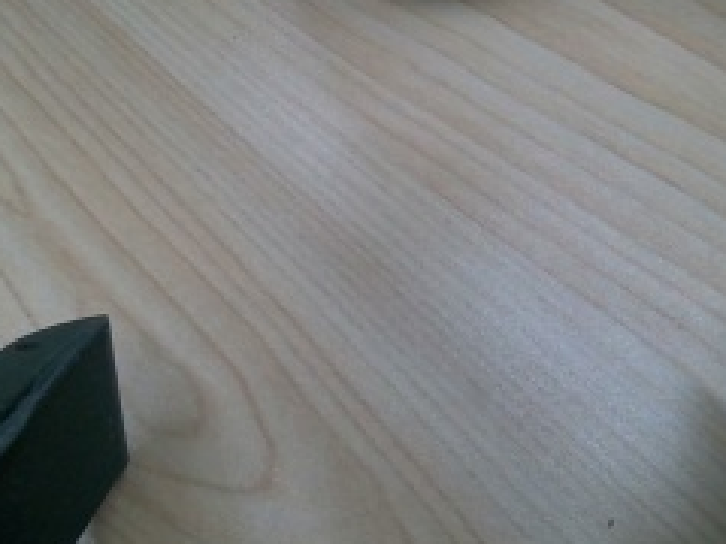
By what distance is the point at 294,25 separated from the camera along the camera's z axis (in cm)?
14.8

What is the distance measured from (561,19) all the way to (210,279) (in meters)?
0.095

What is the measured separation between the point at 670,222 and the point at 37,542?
11.2 cm

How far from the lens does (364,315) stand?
114 millimetres

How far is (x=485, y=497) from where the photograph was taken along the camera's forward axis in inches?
3.93

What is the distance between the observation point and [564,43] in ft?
0.467

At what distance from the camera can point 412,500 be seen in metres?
0.100

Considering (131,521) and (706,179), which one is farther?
(706,179)

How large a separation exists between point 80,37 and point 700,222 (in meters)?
0.136

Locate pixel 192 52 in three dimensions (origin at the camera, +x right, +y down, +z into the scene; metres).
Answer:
(-0.037, -0.048, 0.145)

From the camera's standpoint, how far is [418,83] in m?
0.139

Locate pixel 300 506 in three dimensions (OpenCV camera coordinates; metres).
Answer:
(-0.009, 0.036, 0.101)

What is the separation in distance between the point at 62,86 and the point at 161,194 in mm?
39

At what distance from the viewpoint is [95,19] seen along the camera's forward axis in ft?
0.500

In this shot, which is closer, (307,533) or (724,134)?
(307,533)

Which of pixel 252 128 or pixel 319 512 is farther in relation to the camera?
pixel 252 128

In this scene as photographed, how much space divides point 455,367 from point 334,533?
0.033 m

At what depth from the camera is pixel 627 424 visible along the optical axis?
10.4 cm

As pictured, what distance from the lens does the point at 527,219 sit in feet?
0.401

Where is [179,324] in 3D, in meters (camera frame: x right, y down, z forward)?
(-0.032, 0.009, 0.116)
